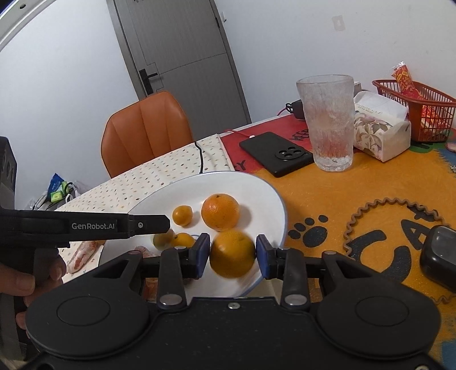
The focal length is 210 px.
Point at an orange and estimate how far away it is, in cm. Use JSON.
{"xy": [221, 208], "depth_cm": 21.6}
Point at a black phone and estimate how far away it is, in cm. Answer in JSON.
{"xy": [281, 157], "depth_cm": 32.9}
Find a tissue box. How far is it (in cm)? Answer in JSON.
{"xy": [382, 129], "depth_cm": 23.7}
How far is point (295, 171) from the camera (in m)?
0.31
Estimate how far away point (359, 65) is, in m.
0.50
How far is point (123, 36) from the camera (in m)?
1.28
